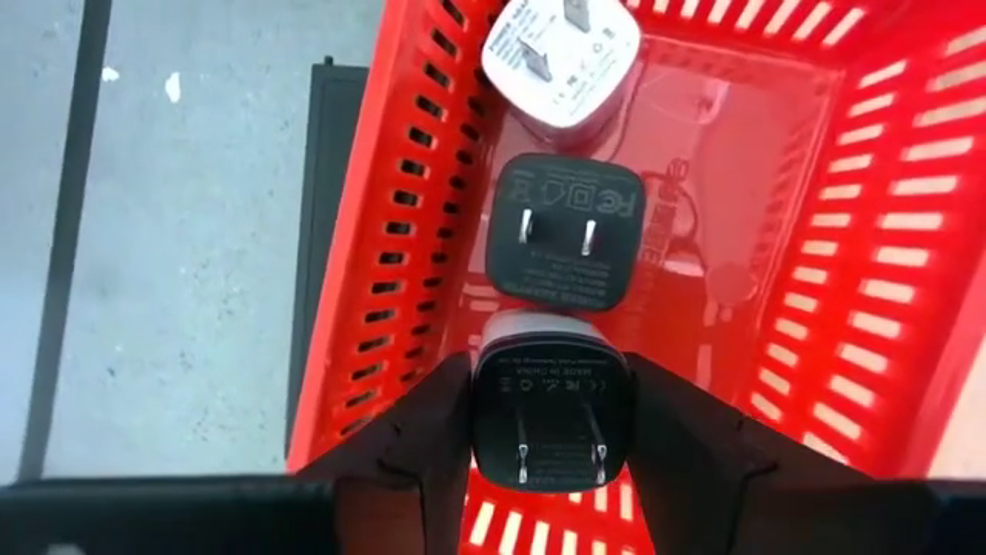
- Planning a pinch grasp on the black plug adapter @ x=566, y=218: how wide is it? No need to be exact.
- 0.03 metres
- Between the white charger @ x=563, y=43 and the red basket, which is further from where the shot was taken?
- the red basket
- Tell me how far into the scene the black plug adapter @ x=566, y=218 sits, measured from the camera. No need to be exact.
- 0.10 metres
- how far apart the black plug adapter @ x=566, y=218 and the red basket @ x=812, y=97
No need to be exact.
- 0.08 metres
